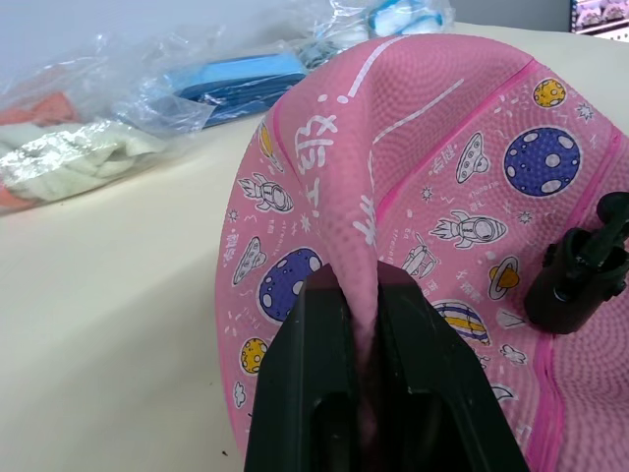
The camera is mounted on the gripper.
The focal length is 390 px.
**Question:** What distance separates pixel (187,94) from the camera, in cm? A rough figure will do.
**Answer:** 45 centimeters

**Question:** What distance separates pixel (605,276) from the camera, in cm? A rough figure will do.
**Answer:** 12 centimeters

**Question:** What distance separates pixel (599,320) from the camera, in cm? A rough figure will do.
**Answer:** 14 centimeters

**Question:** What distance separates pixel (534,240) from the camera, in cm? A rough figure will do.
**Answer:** 15 centimeters

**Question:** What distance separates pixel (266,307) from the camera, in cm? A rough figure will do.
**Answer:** 12 centimeters

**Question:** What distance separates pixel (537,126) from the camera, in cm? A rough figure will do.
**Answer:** 14 centimeters

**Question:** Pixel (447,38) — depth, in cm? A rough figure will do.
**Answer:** 13 centimeters

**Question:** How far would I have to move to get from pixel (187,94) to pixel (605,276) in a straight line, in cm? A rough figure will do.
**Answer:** 45 centimeters

